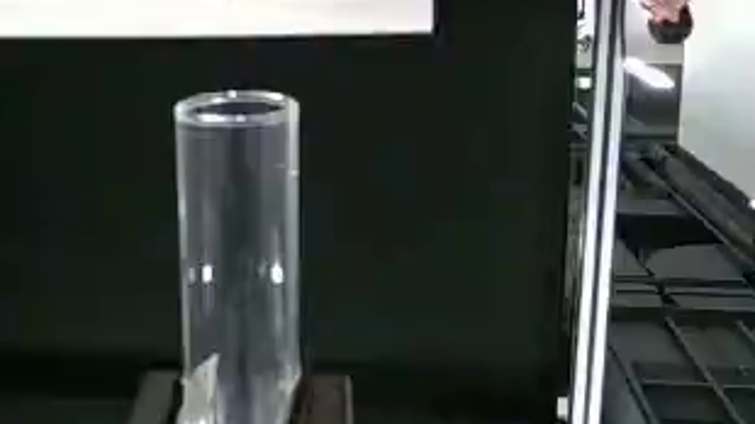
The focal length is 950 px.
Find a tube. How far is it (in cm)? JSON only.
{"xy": [237, 137], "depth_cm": 13.7}
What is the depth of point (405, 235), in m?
1.427
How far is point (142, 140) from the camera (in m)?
1.432
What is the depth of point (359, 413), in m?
1.475
